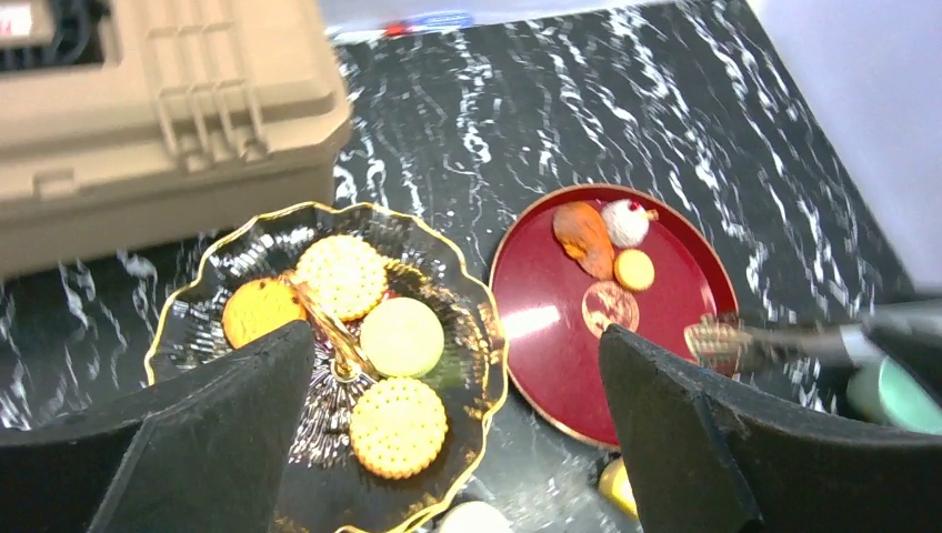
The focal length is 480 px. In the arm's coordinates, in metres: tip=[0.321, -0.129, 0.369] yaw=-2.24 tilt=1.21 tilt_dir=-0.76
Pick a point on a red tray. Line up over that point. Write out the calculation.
Red tray: at (558, 317)
Spot straight below the gripper: (410, 370)
Gap right in the picture ≈ 0.192 m
Gap up in the picture ≈ 0.092 m
Picture right, in the arm's axes = (cos(yaw), sin(yaw)) = (cos(-2.24), sin(-2.24)) = (-0.620, -0.784)
Picture up, in the arm's axes = (-sin(yaw), cos(yaw)) = (0.784, -0.620)
Move = gap right × picture right + gap up × picture up = 0.192 × (-0.620, -0.784) + 0.092 × (0.784, -0.620) = (-0.047, -0.208) m
New position = tip + move = (0.321, -0.129) + (-0.047, -0.208) = (0.274, -0.337) m
Length of the move = √((-0.047)² + (-0.208)²) = 0.213 m
Lined up before the move (within 0.02 m)? 0.213 ≥ 0.02, so no
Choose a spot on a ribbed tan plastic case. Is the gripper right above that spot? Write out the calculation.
Ribbed tan plastic case: at (168, 141)
Spot straight below the gripper: (410, 370)
Gap right in the picture ≈ -0.156 m
Gap up in the picture ≈ 0.147 m
Picture right, in the arm's axes = (cos(yaw), sin(yaw)) = (cos(-2.24), sin(-2.24)) = (-0.620, -0.784)
Picture up, in the arm's axes = (-sin(yaw), cos(yaw)) = (0.784, -0.620)
Move = gap right × picture right + gap up × picture up = -0.156 × (-0.620, -0.784) + 0.147 × (0.784, -0.620) = (0.212, 0.031) m
New position = tip + move = (0.321, -0.129) + (0.212, 0.031) = (0.533, -0.098) m
Length of the move = √(0.212² + 0.031²) = 0.214 m
Lined up (within 0.02 m)? 0.214 ≥ 0.02, so no
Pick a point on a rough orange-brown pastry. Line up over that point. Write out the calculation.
Rough orange-brown pastry: at (580, 232)
Spot straight below the gripper: (410, 370)
Gap right in the picture ≈ 0.218 m
Gap up in the picture ≈ 0.187 m
Picture right, in the arm's axes = (cos(yaw), sin(yaw)) = (cos(-2.24), sin(-2.24)) = (-0.620, -0.784)
Picture up, in the arm's axes = (-sin(yaw), cos(yaw)) = (0.784, -0.620)
Move = gap right × picture right + gap up × picture up = 0.218 × (-0.620, -0.784) + 0.187 × (0.784, -0.620) = (0.011, -0.287) m
New position = tip + move = (0.321, -0.129) + (0.011, -0.287) = (0.332, -0.416) m
Length of the move = √(0.011² + (-0.287)²) = 0.287 m
Lined up before the move (within 0.02 m)? 0.287 ≥ 0.02, so no
